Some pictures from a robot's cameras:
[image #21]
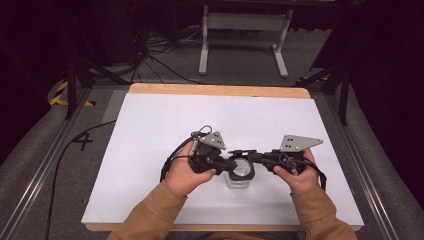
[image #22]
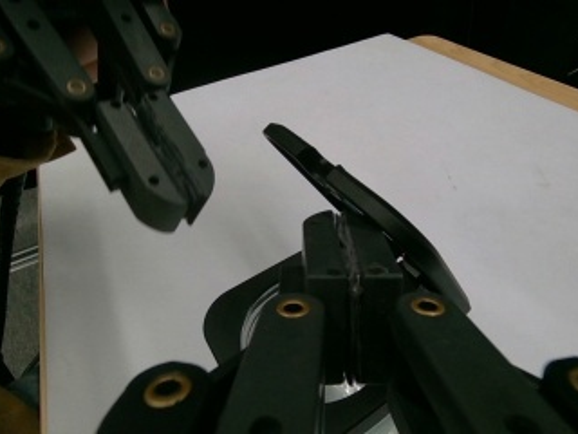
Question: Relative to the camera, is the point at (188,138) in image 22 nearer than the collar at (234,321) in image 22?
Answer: yep

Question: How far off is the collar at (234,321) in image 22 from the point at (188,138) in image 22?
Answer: 2.9 inches

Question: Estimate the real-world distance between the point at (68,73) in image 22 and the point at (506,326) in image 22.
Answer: 9.7 inches

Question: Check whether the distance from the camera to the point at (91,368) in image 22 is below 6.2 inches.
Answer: nope

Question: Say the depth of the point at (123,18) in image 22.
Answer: 5.4 inches

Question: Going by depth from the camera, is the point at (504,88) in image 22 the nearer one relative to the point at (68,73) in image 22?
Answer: nope

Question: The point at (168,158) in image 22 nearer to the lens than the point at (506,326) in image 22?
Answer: yep

